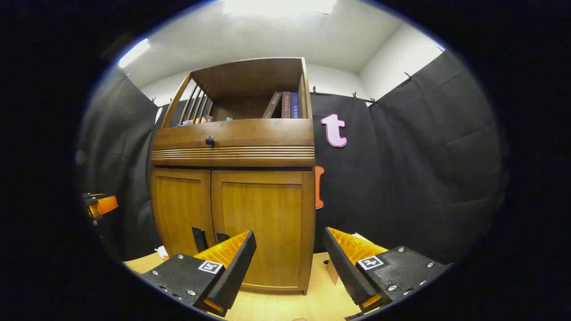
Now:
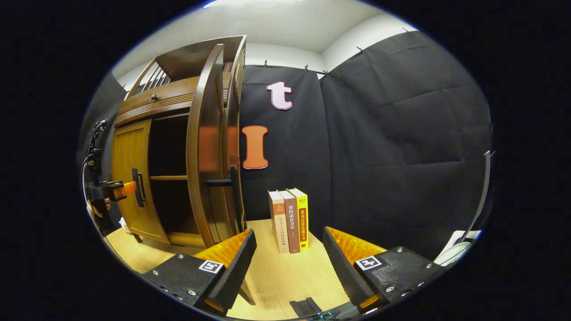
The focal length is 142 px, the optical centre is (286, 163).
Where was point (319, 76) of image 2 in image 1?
[367, 104]
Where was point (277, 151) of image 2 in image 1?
[334, 192]
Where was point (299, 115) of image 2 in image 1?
[353, 153]
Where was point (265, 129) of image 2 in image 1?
[322, 169]
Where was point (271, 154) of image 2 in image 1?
[328, 195]
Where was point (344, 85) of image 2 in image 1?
[395, 118]
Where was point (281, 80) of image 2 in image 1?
[334, 112]
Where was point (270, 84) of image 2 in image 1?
[324, 117]
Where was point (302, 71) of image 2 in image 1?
[351, 100]
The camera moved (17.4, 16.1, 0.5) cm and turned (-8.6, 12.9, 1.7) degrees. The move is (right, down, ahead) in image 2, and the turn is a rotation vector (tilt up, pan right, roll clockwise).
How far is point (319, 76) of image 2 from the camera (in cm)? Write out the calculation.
Match in image 1: (367, 104)
Lens distortion: too large to triangulate
Depth: about 115.7 cm
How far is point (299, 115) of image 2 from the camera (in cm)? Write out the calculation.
Match in image 1: (353, 153)
Lens distortion: too large to triangulate
Depth: about 101.6 cm
